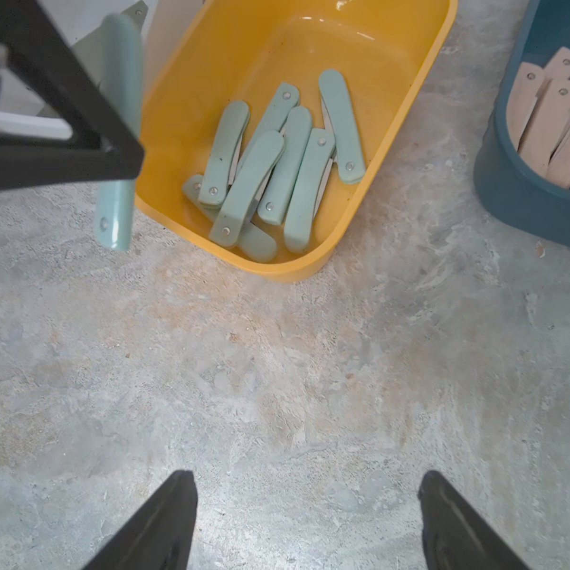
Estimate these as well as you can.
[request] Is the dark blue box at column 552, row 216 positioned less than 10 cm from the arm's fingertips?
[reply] no
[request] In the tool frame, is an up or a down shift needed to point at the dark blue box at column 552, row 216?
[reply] up
